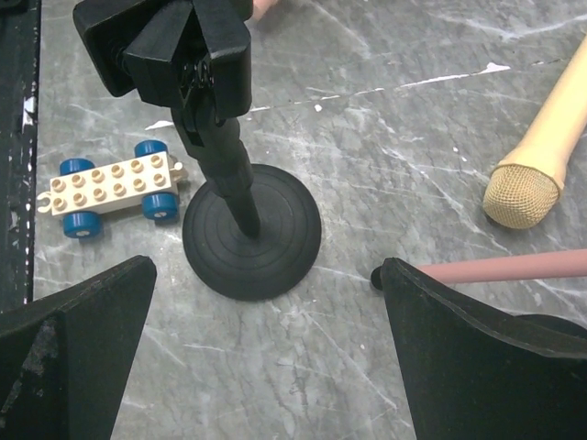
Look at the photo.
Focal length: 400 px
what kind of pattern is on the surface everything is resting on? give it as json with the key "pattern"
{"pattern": "grey marble with white veins"}
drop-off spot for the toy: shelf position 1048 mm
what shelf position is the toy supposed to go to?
it should go to shelf position 1048 mm.
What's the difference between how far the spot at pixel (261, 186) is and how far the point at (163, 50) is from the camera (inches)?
8.4 inches
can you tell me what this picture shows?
a black gripper is over a grey marble-look surface with a black stand on a round base, a toy car base with blue wheels, a tan microphone and a pink rod.
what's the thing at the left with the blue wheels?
it's a cream toy brick base on wheels, like a little toy car.
